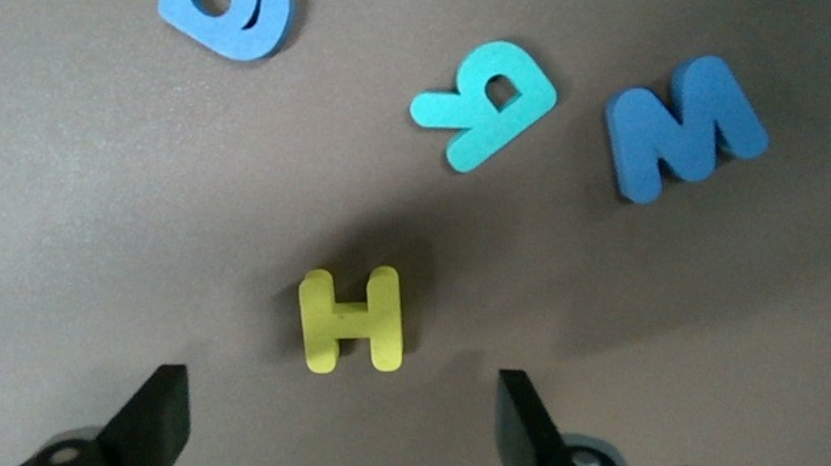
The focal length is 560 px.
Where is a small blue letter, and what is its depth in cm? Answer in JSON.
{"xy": [714, 112], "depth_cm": 14.2}
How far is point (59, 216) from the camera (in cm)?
16.7
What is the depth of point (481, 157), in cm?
14.9
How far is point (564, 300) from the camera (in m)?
0.164
